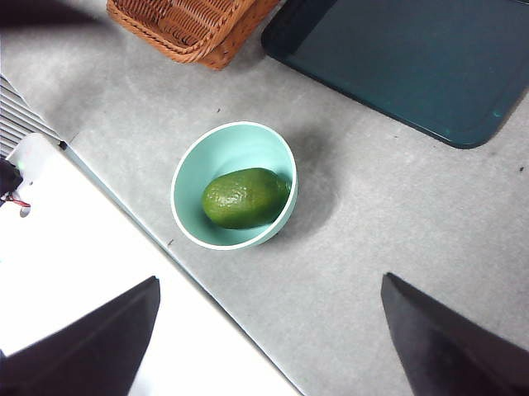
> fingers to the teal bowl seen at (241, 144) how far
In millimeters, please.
About 260 mm straight-line.
